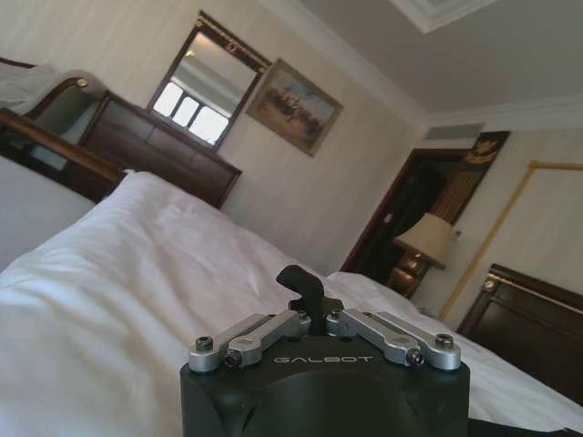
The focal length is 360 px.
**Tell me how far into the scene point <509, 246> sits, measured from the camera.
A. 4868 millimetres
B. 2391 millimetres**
B

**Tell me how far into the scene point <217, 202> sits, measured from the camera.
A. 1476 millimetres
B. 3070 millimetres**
B

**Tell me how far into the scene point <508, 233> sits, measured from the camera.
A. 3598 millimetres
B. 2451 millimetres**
B

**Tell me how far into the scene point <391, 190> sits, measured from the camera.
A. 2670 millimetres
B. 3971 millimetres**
B

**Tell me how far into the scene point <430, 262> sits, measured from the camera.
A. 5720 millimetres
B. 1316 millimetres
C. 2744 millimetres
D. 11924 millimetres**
C

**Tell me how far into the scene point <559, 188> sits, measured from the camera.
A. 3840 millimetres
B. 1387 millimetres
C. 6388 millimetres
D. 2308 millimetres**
D

